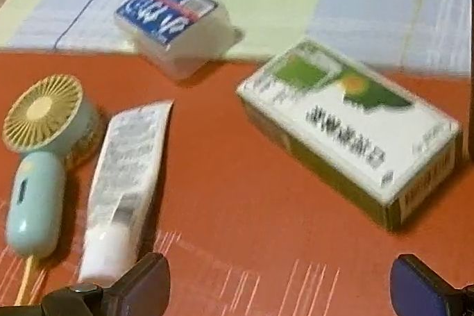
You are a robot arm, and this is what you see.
Query: Is the breadth of the box @ <368, 137> smaller than 4 cm? (Y/N)
Result: N
